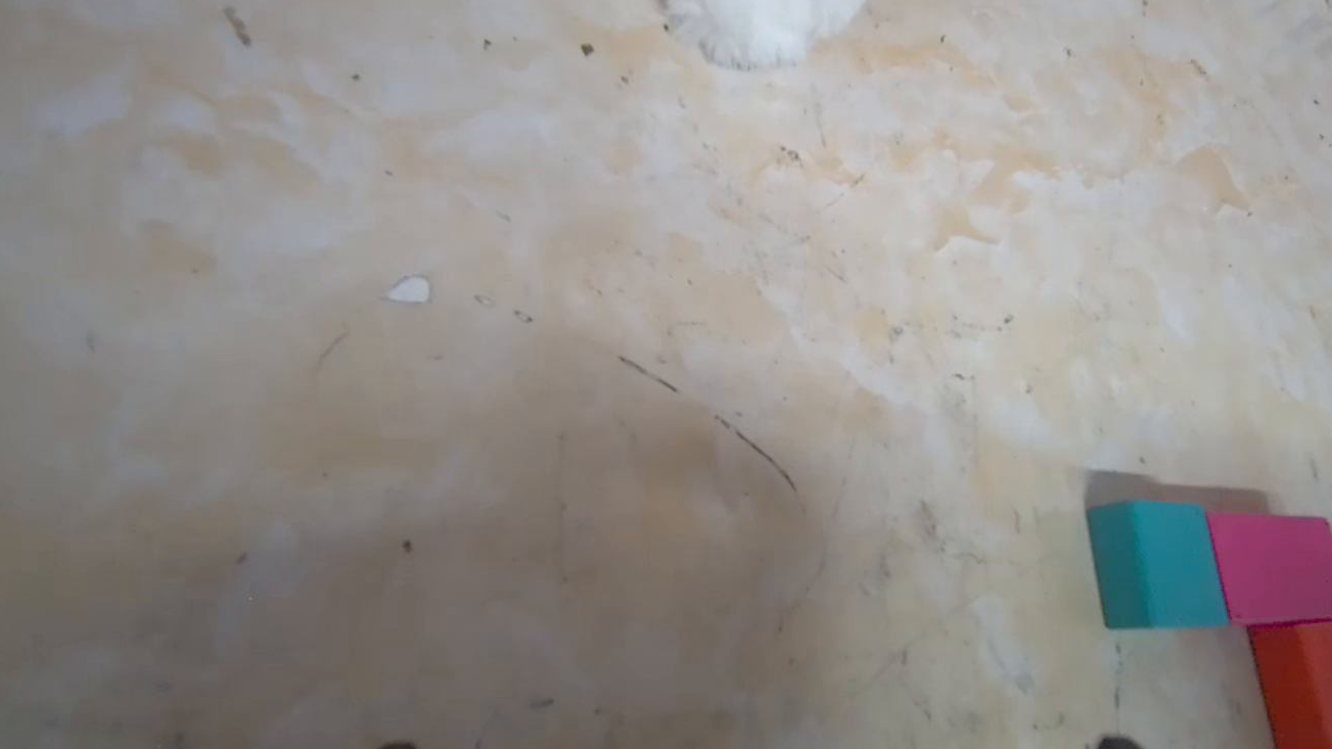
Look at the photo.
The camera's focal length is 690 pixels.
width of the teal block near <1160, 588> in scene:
3.2 cm
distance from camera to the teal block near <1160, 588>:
17.4 cm
